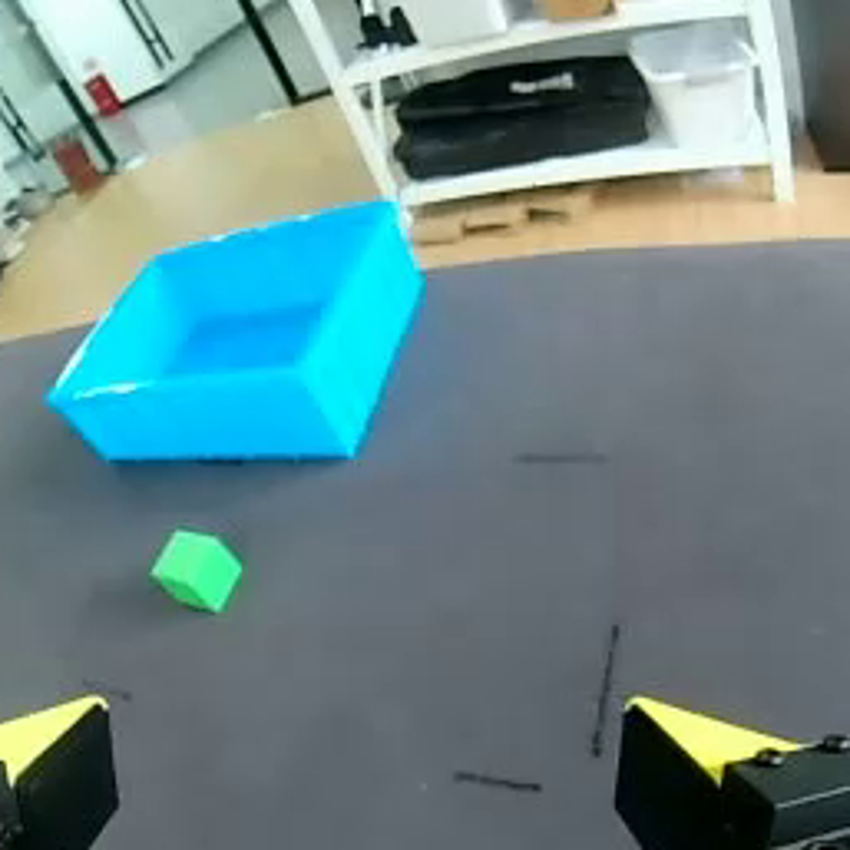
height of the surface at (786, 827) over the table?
About 182 millimeters.
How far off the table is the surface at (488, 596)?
About 0 millimeters.
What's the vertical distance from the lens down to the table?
About 266 millimeters.
